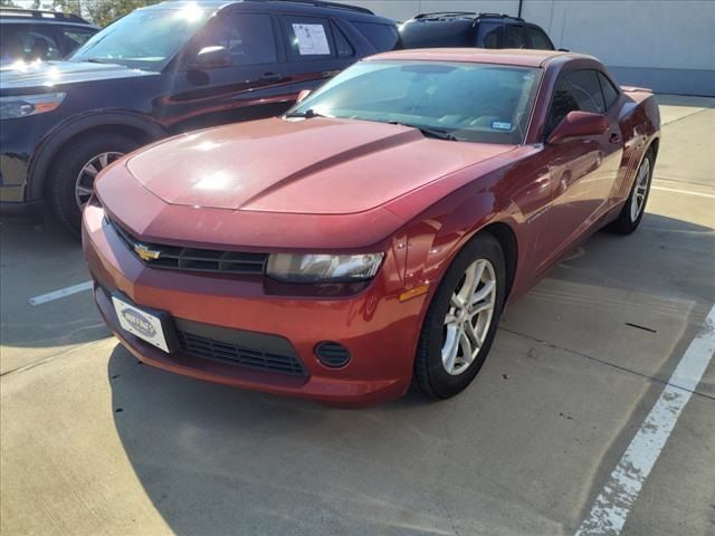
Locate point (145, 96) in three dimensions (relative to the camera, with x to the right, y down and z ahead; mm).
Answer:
(-1633, -1323, 4434)

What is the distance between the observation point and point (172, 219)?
2.16 meters

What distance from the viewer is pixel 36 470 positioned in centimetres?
221

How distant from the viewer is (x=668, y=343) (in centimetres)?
313

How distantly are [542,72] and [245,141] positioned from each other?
5.55 ft

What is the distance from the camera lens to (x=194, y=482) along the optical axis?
2129 millimetres

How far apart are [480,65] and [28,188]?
320 cm

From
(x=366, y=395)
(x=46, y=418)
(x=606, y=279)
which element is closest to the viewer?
(x=366, y=395)

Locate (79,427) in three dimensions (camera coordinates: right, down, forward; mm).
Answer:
(-1173, 673, 2428)

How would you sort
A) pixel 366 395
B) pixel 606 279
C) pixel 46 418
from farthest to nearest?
pixel 606 279 → pixel 46 418 → pixel 366 395

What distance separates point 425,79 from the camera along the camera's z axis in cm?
339

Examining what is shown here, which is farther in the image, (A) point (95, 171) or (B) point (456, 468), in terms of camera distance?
(A) point (95, 171)

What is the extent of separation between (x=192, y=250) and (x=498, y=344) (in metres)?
1.74

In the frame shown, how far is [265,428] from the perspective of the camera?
2408mm

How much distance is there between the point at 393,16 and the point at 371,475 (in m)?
21.4

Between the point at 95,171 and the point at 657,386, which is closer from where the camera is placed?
the point at 657,386

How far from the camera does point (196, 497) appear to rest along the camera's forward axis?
2.06m

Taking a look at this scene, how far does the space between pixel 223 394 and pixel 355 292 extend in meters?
1.01

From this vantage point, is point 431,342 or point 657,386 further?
point 657,386

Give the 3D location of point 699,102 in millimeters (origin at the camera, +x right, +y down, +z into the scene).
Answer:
(8337, -4040, 13992)

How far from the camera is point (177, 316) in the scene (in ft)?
7.01

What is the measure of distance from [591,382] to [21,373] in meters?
2.76

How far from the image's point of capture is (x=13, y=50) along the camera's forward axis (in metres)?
6.83
